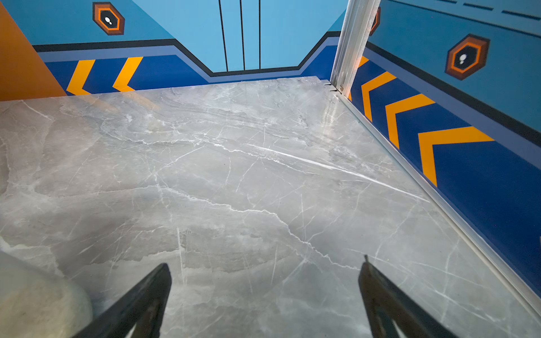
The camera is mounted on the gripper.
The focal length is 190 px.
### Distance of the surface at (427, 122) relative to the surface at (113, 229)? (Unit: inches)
16.8 in

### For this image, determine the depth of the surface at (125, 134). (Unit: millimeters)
289 mm

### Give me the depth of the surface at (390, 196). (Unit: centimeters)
22.2 cm

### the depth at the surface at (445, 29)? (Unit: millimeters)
246 mm

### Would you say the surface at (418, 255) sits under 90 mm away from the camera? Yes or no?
no

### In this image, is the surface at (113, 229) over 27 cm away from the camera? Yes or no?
no

